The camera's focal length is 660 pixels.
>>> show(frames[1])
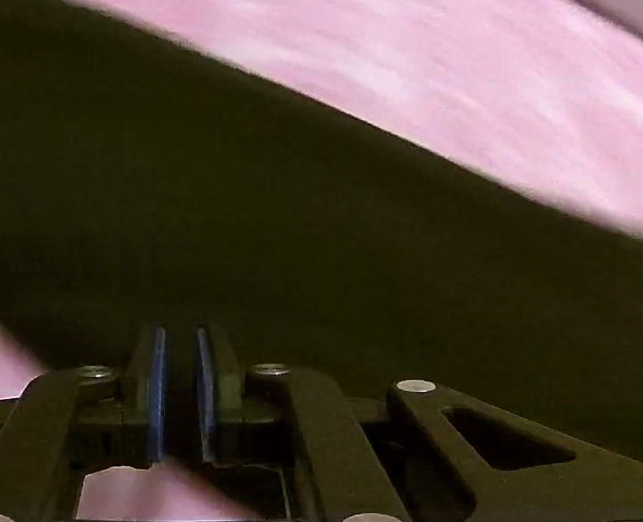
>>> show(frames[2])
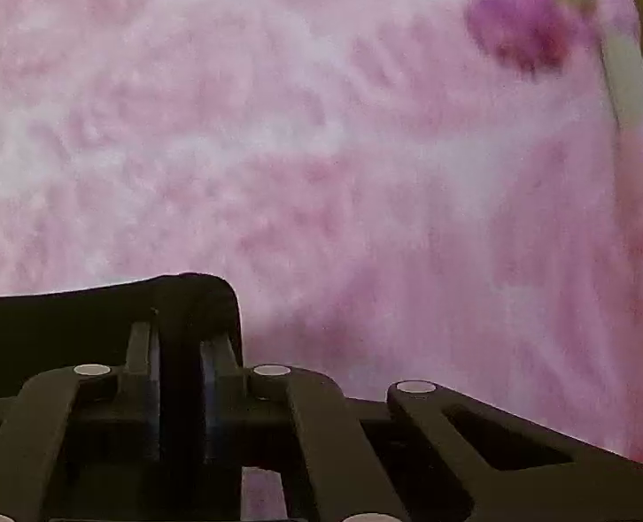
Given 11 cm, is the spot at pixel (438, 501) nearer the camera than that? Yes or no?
Yes.
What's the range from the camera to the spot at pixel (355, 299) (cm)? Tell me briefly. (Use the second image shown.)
Roughly 22.3 cm from the viewpoint.
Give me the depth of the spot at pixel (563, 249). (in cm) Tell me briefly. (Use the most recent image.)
21.3 cm, roughly.
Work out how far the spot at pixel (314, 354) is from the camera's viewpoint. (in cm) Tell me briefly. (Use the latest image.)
21.6 cm.
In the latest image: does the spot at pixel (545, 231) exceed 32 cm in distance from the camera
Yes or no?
No.
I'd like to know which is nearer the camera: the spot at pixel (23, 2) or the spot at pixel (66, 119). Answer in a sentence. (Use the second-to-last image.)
I'd say the spot at pixel (66, 119).
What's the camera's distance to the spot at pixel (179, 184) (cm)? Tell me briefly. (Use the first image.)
Roughly 23.2 cm.
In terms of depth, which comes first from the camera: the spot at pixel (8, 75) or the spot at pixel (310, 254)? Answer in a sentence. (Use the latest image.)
The closer one is the spot at pixel (310, 254).
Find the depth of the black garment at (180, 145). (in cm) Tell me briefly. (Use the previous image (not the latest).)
24.7 cm or so.
